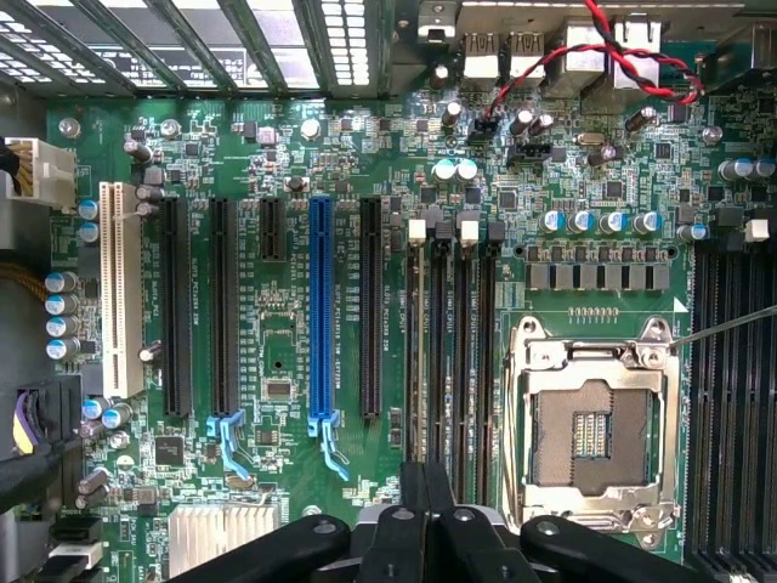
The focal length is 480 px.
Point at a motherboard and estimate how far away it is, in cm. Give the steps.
Location: (319, 294)
Edge pixels: (52, 342), (691, 320)
Size in the image = √((691 − 52)² + (342 − 320)²) = 639 px
Real size ≈ 27.1 cm
Distance = focal length × real size / size in the image = 480 × 27.1 / 639 = 20.4 cm
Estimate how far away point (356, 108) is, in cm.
20.2
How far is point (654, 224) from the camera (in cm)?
19.8
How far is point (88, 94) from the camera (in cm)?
19.5
